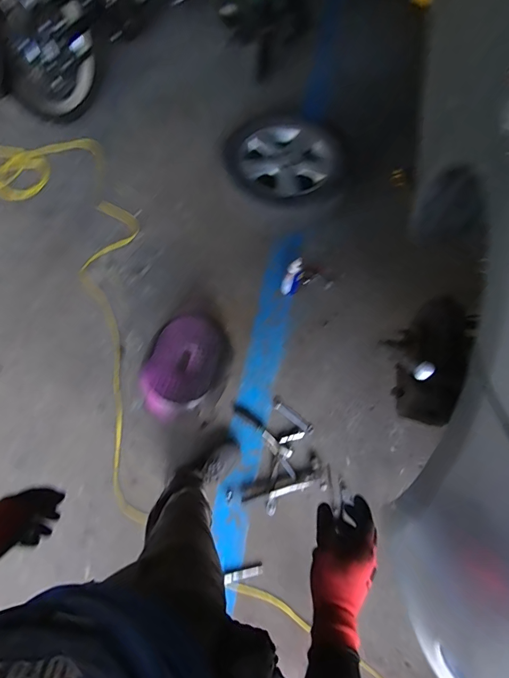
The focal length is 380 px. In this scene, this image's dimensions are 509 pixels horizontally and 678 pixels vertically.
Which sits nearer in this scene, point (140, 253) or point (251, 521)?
point (251, 521)

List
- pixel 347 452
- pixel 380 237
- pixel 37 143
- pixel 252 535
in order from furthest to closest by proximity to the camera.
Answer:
pixel 37 143 > pixel 380 237 > pixel 347 452 > pixel 252 535

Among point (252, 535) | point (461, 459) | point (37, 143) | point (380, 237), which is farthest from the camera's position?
point (37, 143)

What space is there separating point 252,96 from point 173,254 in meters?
0.899

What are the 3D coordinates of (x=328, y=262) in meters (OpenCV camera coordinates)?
(0.309, -0.320, 1.578)

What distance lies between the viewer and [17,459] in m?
1.254

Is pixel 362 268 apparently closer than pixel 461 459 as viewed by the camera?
No

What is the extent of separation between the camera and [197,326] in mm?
1257

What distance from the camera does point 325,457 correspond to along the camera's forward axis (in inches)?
51.62

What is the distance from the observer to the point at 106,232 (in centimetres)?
161.8

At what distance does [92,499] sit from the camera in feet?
4.036

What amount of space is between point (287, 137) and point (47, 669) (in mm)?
1824

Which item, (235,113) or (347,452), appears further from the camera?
(235,113)

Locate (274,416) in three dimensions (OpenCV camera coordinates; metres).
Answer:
(0.073, 0.276, 1.334)

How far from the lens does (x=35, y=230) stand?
5.475 ft

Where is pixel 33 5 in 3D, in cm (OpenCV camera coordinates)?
(-91.5, -138.0, 156.0)

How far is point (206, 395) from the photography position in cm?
119.7

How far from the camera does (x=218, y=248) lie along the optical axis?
1.563 m

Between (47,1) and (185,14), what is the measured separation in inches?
25.15

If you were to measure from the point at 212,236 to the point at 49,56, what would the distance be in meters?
1.011

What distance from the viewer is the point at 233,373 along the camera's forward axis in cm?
139.9

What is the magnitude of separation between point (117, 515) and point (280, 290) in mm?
984

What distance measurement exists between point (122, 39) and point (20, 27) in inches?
17.69
